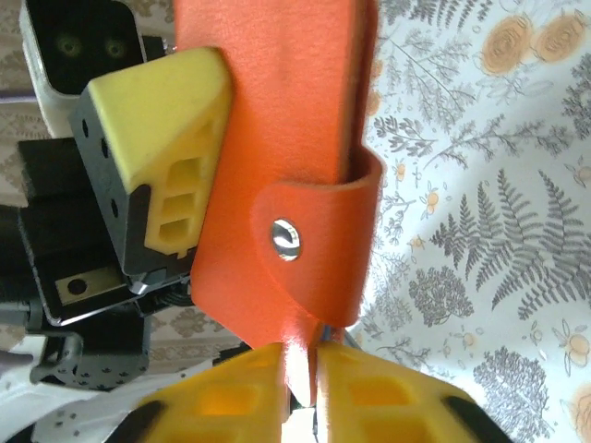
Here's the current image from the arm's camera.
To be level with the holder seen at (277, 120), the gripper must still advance 1.4 centimeters.
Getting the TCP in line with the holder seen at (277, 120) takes 0.6 centimeters to the left and 5.8 centimeters up.
